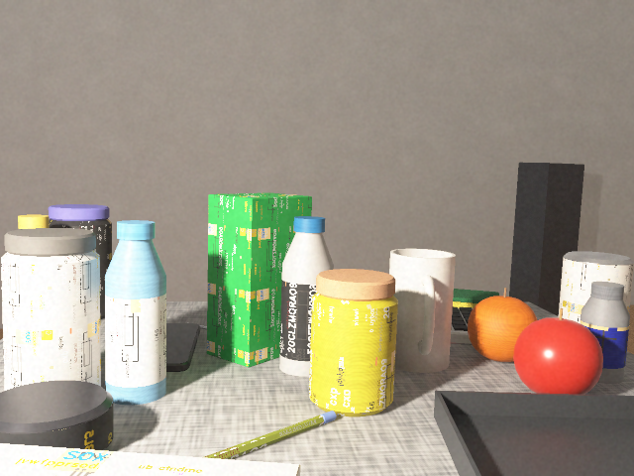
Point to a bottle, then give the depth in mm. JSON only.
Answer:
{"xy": [300, 292], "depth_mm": 585}

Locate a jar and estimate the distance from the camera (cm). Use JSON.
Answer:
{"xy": [353, 341], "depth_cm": 48.9}

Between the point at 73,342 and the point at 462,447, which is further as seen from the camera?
the point at 73,342

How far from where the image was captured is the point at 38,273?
1.577 ft

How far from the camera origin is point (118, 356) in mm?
513

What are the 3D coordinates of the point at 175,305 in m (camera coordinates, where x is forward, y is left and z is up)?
(0.860, 0.192, -0.093)

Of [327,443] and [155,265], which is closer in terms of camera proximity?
[327,443]

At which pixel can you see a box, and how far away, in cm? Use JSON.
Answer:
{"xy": [248, 273], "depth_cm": 60.5}

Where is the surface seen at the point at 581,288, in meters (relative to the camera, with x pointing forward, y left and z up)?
(0.669, -0.289, -0.055)

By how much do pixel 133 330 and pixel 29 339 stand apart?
0.076 m

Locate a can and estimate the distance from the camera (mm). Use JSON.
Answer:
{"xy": [49, 416], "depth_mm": 408}

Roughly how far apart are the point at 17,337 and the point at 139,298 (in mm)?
93

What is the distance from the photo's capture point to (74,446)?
406 millimetres

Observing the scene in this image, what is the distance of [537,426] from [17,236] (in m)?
0.428

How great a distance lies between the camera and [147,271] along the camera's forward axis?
511mm

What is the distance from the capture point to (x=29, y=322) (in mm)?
485

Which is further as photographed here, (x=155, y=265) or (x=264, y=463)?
(x=155, y=265)

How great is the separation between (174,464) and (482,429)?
0.238m

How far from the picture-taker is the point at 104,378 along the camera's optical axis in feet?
1.892

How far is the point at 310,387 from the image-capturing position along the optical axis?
1.712 ft

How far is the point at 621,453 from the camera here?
44.1 cm
